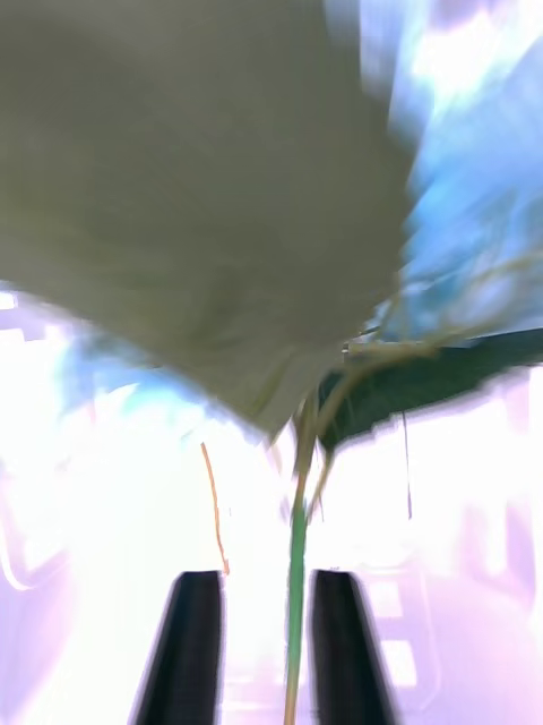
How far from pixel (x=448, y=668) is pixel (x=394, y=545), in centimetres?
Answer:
Estimated: 9.7 centimetres.
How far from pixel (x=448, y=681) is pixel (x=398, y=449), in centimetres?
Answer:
Estimated: 16.3 centimetres.
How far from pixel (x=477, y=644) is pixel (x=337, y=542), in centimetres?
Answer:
Estimated: 11.3 centimetres.
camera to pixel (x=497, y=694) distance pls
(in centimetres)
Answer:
Somewhere near 28.2 centimetres.
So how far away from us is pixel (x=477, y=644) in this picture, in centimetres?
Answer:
The camera is 27.9 centimetres from pixel (x=477, y=644).
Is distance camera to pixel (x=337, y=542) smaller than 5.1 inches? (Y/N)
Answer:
N
